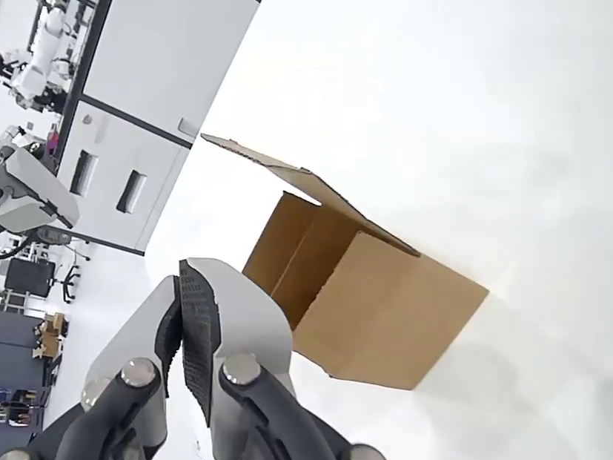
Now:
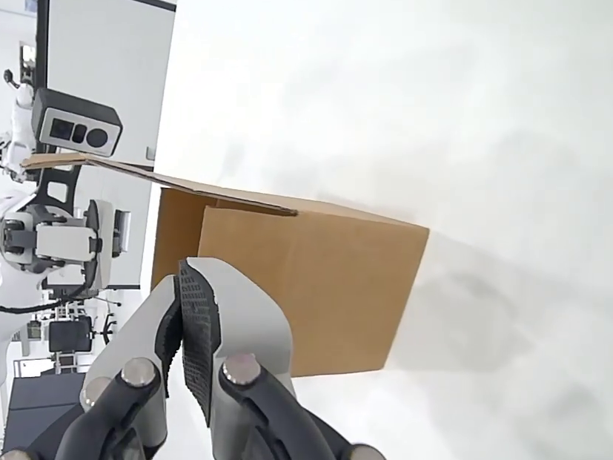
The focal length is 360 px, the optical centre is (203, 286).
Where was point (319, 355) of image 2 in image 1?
[383, 369]
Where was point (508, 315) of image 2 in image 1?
[543, 376]
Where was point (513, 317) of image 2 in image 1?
[546, 379]
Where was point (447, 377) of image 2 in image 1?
[476, 410]
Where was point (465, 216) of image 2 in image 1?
[528, 291]
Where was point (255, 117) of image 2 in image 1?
[334, 137]
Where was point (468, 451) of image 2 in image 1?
out of view
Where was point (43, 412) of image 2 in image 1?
out of view
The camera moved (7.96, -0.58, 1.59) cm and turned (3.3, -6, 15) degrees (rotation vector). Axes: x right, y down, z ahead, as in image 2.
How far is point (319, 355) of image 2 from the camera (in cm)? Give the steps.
Same point in image 1: (383, 369)
Lens distortion: small
Corrected for the turn = (383, 369) rotated by (-3.3, 6, -15) degrees = (455, 338)
Parallax in x = 455 − 319 = 136 px
Pixels from centre = 455 − 203 = 252 px
Depth = (focal length × move right − pixels from centre × move ahead) / parallax = (360 × 7.96 − 252 × 1.59) / 136 = (2865.6 − 400.68) / 136 = 2464.92 / 136 = 18.1 cm
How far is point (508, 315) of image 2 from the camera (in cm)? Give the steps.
Same point in image 1: (543, 376)
Lens distortion: too large to triangulate
Depth by eye ≈ 13.6 cm
